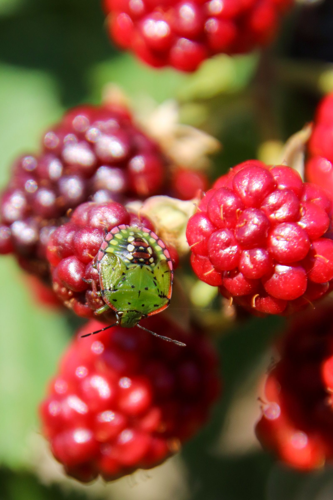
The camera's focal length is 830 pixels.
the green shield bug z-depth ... 8.4 cm
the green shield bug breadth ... 0.7 cm
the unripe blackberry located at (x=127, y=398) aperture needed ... 1.8 cm
